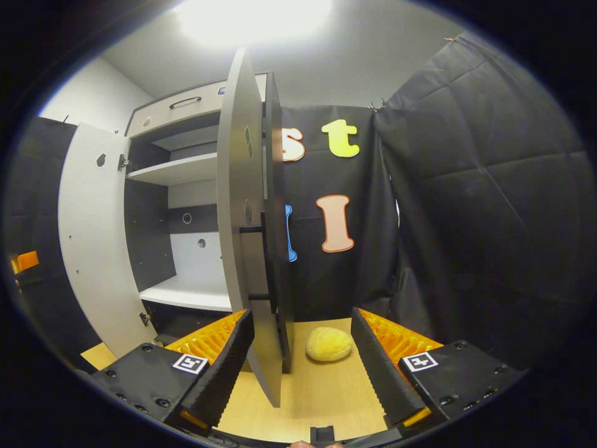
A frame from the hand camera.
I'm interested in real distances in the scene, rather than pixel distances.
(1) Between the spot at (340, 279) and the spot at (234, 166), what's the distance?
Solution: Just about 90.8 cm.
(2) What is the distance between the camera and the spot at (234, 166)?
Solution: Somewhere near 21.2 cm.
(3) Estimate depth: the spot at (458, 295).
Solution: Looks like 50.5 cm.
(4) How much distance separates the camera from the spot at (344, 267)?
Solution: 97.8 cm.
